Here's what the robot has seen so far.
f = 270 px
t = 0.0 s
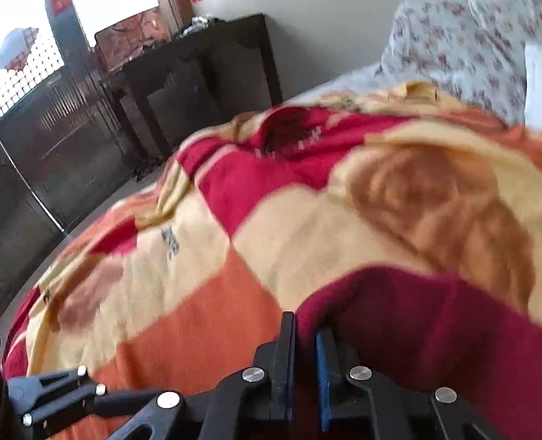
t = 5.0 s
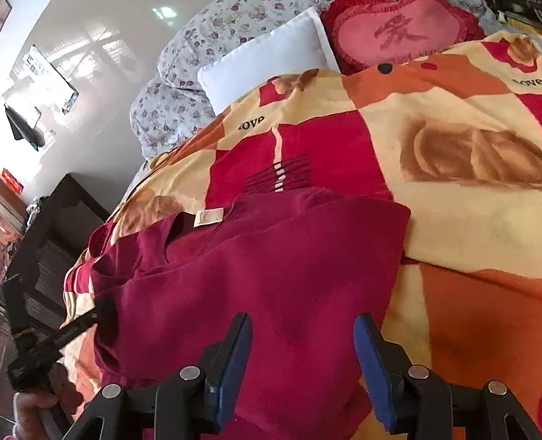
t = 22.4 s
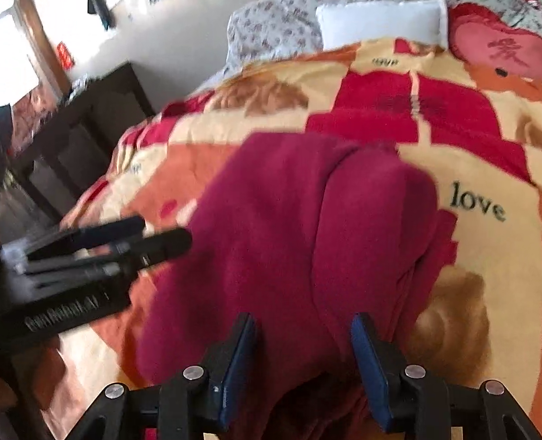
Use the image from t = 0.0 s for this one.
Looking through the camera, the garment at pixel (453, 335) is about 95 millimeters away.
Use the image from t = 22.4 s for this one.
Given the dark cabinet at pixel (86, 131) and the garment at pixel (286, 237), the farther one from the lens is the dark cabinet.
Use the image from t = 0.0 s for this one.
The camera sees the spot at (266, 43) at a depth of 1409 millimeters.
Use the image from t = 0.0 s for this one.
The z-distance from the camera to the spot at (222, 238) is 238 millimeters.
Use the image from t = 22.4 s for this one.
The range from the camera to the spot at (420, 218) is 149 millimeters.
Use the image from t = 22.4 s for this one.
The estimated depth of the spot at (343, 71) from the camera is 451 millimeters.
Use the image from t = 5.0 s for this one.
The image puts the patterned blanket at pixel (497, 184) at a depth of 182 millimeters.
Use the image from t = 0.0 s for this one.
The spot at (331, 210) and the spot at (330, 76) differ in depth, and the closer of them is the spot at (331, 210).
